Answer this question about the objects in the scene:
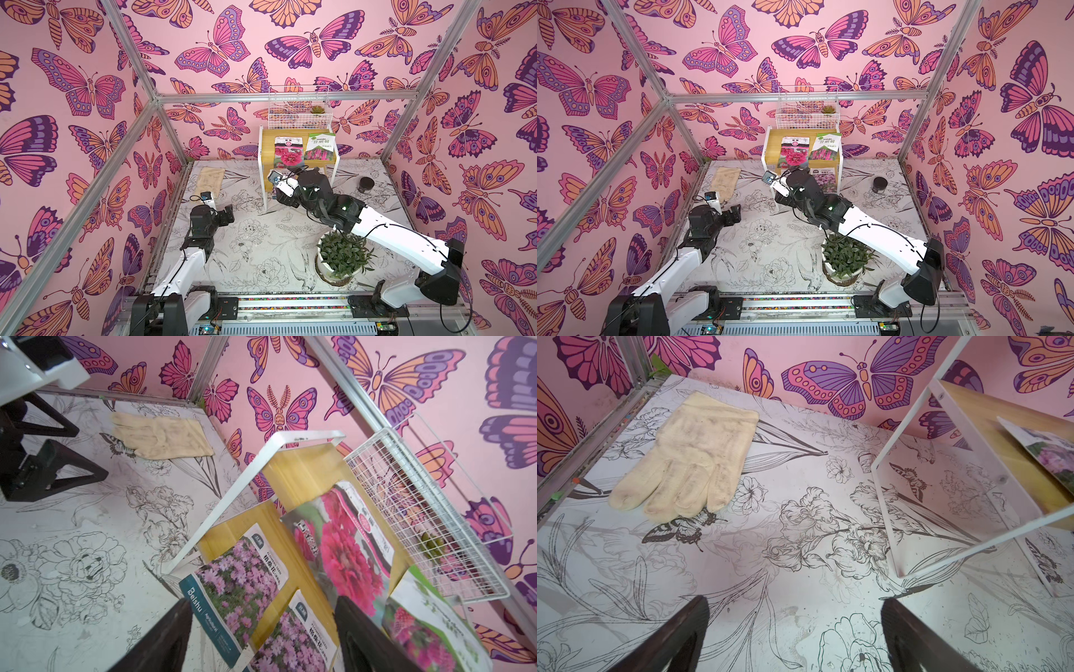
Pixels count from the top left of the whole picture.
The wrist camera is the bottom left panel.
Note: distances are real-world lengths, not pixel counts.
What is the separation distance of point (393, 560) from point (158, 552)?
0.409 meters

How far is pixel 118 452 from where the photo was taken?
429 mm

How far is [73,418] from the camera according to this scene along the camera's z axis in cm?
40.5

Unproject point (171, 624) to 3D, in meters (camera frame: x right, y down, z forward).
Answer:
(-0.037, 0.046, 0.076)

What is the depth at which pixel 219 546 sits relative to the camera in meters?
0.294

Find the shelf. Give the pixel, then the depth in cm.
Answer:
(302, 472), 20.0 cm

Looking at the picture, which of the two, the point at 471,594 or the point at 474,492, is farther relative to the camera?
the point at 471,594

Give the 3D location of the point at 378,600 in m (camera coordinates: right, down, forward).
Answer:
(0.105, 0.083, 0.172)

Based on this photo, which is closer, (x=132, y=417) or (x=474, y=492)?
(x=474, y=492)

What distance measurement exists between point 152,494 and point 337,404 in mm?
486

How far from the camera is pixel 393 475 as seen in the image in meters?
0.437

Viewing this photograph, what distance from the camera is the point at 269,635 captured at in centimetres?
27.8

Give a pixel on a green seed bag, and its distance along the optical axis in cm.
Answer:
[430,627], 18.0 cm

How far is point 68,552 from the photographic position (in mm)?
305

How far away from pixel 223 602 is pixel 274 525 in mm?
180

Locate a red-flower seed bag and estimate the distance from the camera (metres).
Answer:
(342, 545), 0.175 metres

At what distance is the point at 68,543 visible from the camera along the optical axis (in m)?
0.309

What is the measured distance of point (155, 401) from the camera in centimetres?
60.3

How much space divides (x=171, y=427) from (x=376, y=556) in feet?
1.887

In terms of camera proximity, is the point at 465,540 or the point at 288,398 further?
the point at 288,398
